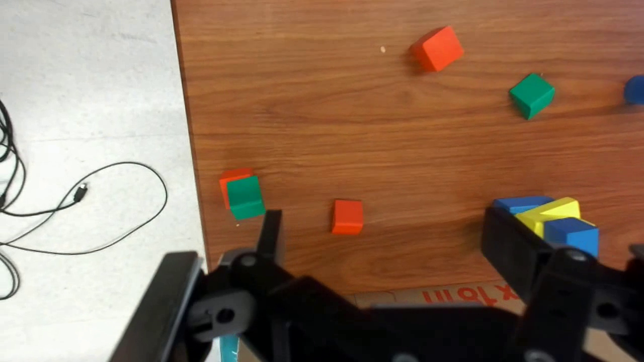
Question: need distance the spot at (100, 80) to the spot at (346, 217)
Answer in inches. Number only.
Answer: 36.2

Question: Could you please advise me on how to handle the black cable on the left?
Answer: Please lift it gently and coil it loosely, avoiding sharp bends or tugging on the connectors.

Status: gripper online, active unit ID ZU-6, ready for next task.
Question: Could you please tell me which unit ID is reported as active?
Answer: ZU-6

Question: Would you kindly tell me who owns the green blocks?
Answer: I'm sorry, but the photo can't tell me who owns them.

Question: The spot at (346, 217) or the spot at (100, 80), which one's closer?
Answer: spot at (346, 217)

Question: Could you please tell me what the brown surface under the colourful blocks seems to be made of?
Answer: Wood or wood-look laminate

